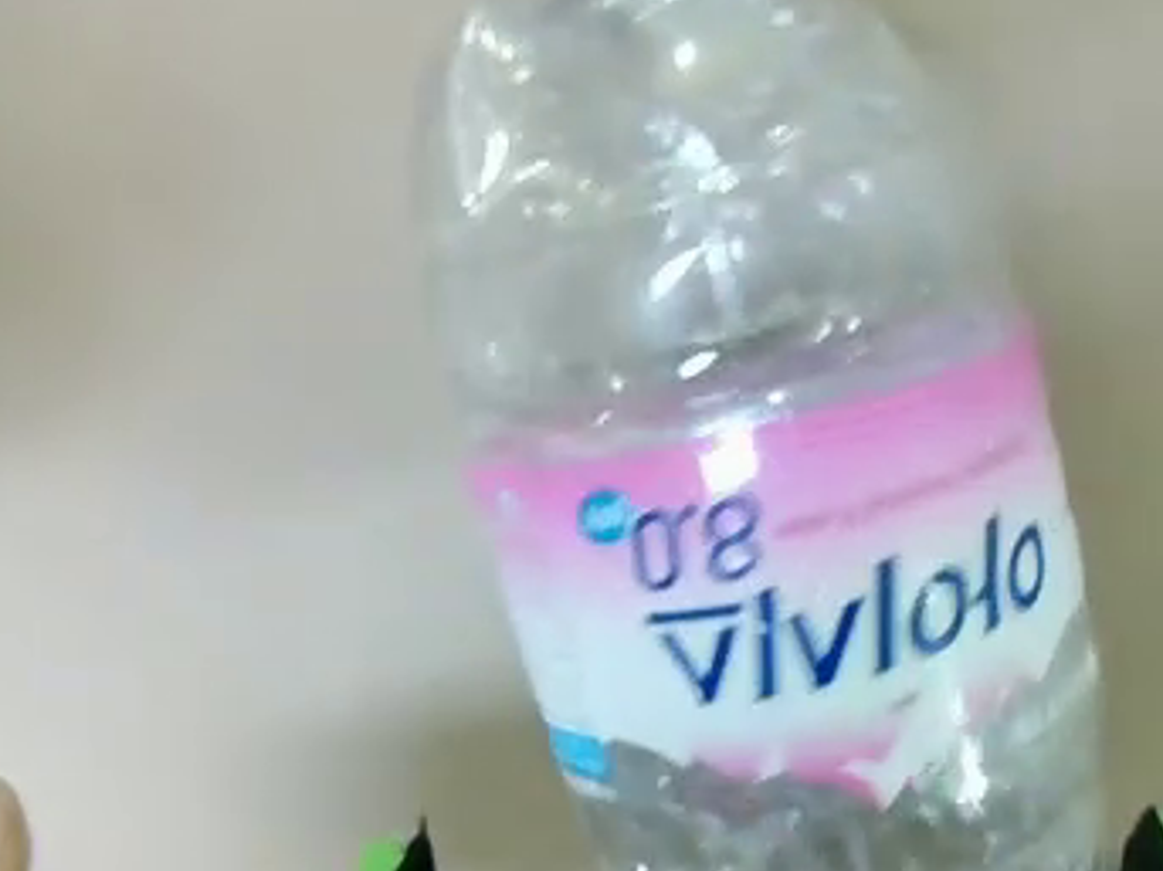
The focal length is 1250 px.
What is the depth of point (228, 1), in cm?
13.8
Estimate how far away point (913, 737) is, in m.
0.107
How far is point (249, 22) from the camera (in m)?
0.138
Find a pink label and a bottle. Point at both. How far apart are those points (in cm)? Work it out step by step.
Pink label: pixel (815, 591), depth ≈ 10.3 cm
Bottle: pixel (771, 503), depth ≈ 10.1 cm
Gap in the image plane ≈ 0.8 cm
Depth gap = 10.3 − 10.1 = 0.2 cm
Straight-line distance = √(gap in the image plane² + depth gap²) = √(0.8² + 0.2²) = 0.8 cm
